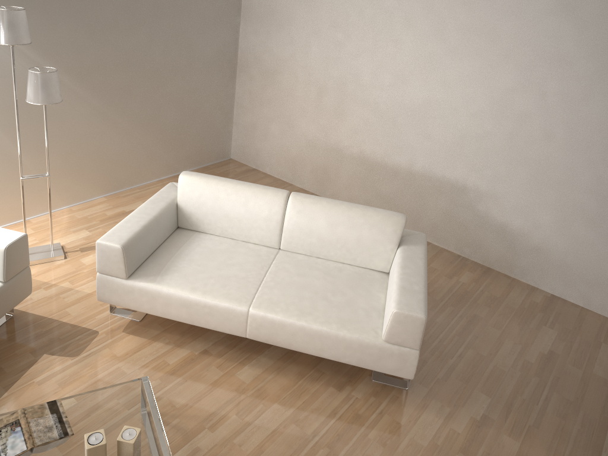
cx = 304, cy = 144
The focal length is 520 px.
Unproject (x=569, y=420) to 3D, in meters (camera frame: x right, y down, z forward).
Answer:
(1.39, 1.45, 2.73)

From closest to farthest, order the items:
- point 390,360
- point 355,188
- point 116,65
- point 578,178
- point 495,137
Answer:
point 390,360, point 578,178, point 495,137, point 116,65, point 355,188

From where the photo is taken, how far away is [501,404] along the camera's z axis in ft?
9.12

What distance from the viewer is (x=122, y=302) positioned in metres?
2.86

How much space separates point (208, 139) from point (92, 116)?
4.46 ft

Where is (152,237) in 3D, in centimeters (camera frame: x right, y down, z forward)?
(-89, 54, 305)

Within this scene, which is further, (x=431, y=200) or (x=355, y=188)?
(x=355, y=188)

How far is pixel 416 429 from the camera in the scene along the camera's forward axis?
256cm

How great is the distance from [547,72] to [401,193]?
1.53 metres

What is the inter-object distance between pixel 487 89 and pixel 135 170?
3.07 meters

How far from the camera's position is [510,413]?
2.73 m

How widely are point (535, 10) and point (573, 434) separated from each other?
2.56 meters

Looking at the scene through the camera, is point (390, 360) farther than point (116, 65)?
No

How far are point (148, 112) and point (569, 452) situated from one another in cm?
384

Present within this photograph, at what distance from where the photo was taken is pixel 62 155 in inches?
161

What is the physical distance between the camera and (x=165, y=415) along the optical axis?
97.5 inches

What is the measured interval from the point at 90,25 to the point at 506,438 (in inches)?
150

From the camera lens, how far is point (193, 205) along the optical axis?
3.31 metres

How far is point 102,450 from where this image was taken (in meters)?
1.83

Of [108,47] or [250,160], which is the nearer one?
[108,47]

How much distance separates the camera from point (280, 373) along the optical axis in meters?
2.81

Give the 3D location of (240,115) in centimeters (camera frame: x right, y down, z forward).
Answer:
(-67, -31, 547)

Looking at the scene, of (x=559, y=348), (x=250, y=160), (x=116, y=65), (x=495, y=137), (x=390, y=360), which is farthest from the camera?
(x=250, y=160)
